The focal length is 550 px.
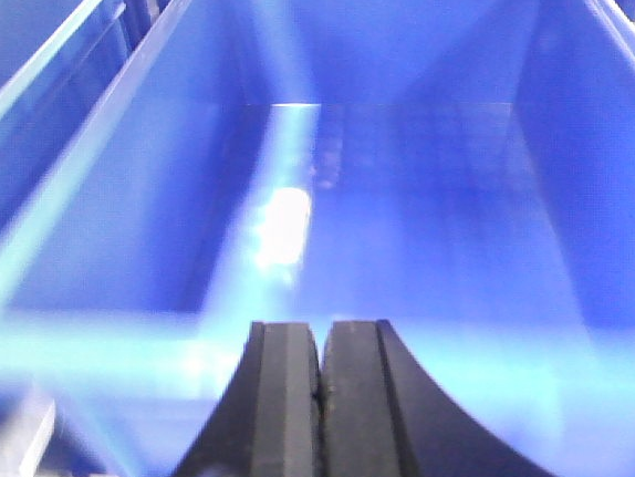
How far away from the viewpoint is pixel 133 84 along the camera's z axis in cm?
35.8

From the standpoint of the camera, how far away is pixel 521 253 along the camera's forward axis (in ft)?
1.472

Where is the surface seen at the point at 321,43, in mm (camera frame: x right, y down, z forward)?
(4, -212, 586)

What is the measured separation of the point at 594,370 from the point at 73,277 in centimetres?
25.0

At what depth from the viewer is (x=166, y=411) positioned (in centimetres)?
24.2

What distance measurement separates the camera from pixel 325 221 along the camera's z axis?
0.490 m

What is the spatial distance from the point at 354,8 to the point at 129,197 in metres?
0.336

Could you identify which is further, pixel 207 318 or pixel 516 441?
pixel 207 318

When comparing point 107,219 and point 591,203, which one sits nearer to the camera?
point 107,219

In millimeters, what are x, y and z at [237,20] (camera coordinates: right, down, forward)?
(-85, -233, 575)

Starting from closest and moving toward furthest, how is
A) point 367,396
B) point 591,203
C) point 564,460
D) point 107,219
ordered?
point 367,396 → point 564,460 → point 107,219 → point 591,203

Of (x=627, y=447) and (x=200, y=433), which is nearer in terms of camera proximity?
(x=200, y=433)

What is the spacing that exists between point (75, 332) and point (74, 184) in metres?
0.095

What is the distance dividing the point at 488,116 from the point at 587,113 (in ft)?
0.596

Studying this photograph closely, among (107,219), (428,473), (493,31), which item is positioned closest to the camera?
(428,473)

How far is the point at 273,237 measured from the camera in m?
0.480

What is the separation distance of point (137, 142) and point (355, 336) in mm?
299

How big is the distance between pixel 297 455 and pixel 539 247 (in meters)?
0.420

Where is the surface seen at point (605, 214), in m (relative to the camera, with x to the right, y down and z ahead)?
(0.203, -0.017, 0.388)

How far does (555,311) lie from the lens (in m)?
0.405

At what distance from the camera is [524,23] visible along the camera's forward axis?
1.803 ft

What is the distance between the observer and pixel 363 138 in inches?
22.87

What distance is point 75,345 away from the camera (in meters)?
0.226
